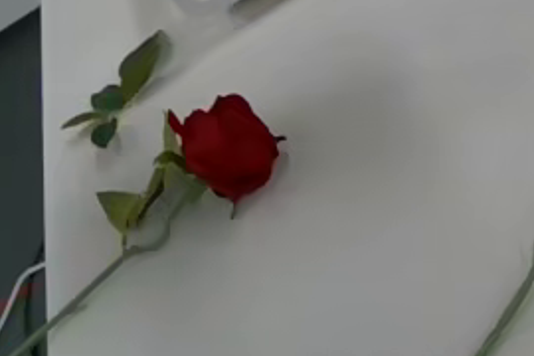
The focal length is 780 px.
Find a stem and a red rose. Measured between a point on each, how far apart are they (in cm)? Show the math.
Stem: pixel (499, 333), depth ≈ 43.2 cm
Red rose: pixel (228, 147), depth ≈ 55.8 cm
Gap in the image plane ≈ 19.9 cm
Depth gap = 55.8 − 43.2 = 12.6 cm
Straight-line distance = √(gap in the image plane² + depth gap²) = √(19.9² + 12.6²) = 23.6 cm
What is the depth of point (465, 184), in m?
0.512
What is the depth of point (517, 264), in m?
0.459
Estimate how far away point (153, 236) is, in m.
0.605
